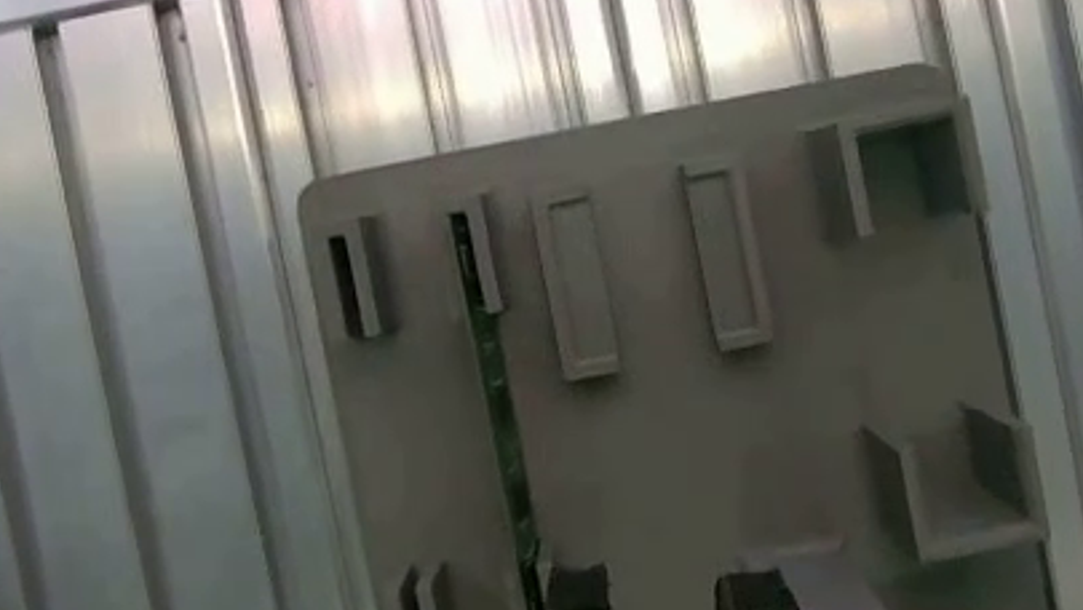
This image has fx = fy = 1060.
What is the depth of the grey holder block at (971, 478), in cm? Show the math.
Real size ≈ 4.4 cm
Opposite edges: (882, 499), (1033, 465)
Apparent size = √((1033 − 882)² + (499 − 465)²) = 155 px
Depth = focal length × real size ÷ apparent size = 1060 × 4.4 ÷ 155 = 30.1 cm
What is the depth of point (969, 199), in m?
0.295
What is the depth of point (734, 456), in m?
0.332
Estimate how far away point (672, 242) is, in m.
0.330
